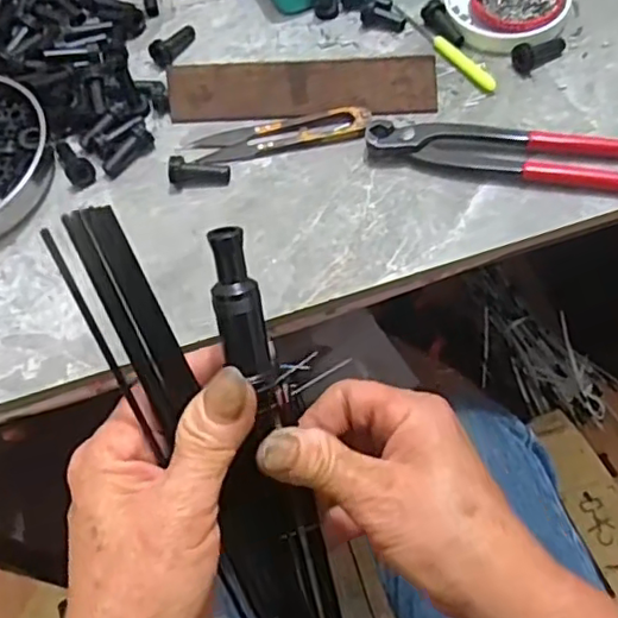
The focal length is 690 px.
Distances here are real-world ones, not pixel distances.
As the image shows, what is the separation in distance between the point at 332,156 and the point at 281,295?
0.367ft

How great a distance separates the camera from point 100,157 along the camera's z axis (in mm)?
476

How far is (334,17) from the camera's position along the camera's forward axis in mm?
529

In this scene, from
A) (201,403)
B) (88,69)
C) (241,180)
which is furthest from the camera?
(88,69)

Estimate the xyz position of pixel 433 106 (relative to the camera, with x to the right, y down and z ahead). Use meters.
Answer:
(0.085, -0.138, 0.462)

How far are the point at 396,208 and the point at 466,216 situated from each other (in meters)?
0.044

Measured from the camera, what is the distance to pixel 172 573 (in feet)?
0.799

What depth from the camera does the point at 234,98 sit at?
18.84 inches

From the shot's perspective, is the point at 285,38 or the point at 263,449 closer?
the point at 263,449

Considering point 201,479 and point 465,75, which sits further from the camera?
point 465,75

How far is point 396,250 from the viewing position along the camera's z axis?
1.358 feet

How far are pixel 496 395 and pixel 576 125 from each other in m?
0.796

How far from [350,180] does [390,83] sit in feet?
0.248

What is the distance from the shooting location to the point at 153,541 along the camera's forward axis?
0.244 m

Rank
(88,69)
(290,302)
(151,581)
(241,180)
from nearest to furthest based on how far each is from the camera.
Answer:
1. (151,581)
2. (290,302)
3. (241,180)
4. (88,69)

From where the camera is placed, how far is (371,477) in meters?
0.274

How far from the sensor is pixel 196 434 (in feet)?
0.867

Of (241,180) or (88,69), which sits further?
(88,69)

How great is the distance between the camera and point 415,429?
0.282 metres

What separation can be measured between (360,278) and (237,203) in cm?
9.8

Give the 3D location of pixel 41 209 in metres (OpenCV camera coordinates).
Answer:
(-0.175, -0.065, 0.468)

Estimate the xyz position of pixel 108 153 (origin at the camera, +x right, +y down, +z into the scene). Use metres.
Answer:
(-0.133, -0.104, 0.472)

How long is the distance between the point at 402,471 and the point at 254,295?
0.090m
